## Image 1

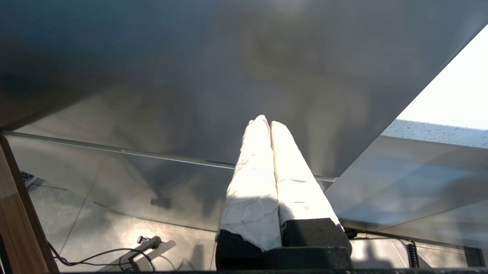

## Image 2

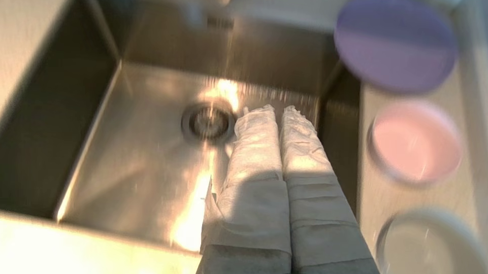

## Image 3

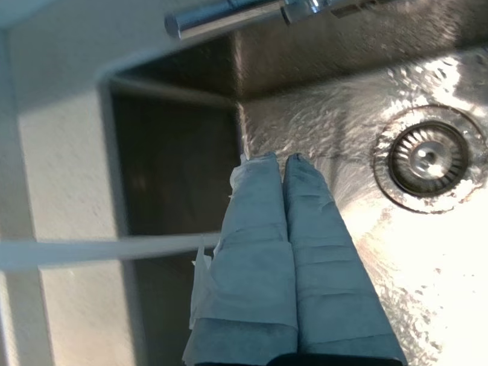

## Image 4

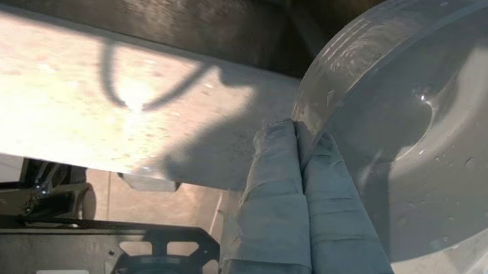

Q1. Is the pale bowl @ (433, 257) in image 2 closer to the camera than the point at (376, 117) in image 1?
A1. No

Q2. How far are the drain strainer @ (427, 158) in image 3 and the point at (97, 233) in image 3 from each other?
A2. 35.8cm

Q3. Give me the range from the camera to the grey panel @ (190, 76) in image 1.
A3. 23.6cm

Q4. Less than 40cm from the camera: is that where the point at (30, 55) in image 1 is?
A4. Yes

